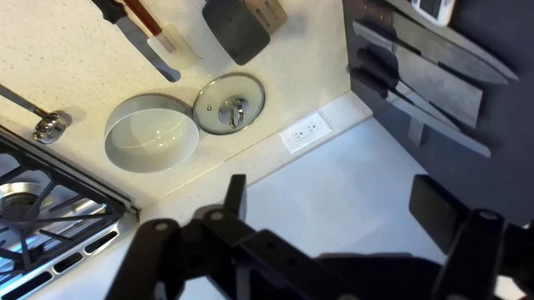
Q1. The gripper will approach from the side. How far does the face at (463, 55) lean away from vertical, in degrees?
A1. 2

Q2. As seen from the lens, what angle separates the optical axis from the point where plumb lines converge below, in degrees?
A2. 55

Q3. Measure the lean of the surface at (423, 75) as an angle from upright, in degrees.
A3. 2

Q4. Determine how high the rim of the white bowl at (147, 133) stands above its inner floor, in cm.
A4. 4.3

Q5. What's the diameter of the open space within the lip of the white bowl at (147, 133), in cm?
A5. 16.5

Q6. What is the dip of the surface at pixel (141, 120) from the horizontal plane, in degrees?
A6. 2

